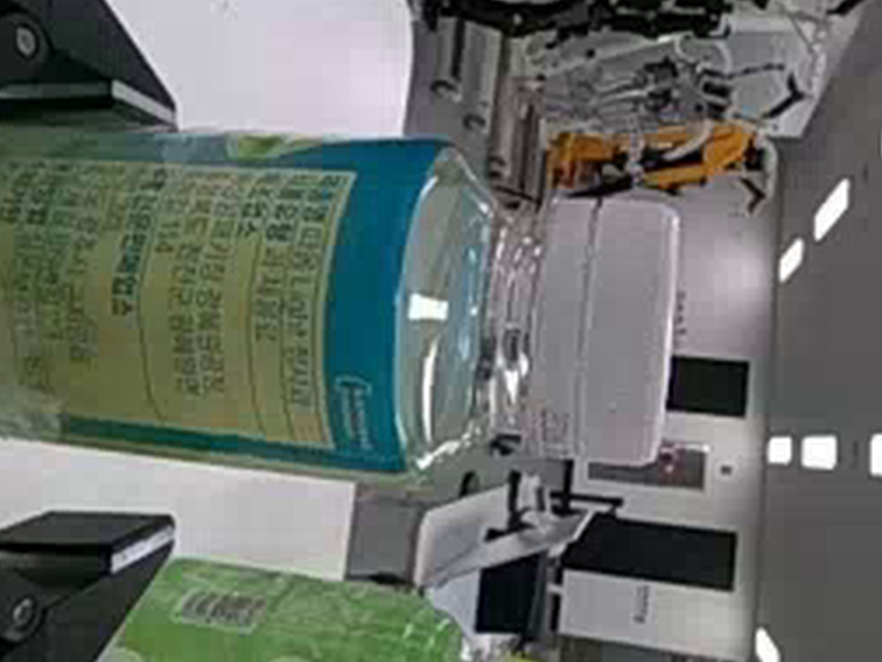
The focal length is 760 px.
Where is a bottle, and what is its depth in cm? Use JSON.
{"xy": [222, 299], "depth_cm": 10.2}
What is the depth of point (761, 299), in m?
7.80
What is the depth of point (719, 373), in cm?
827.0
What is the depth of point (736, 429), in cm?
820.9
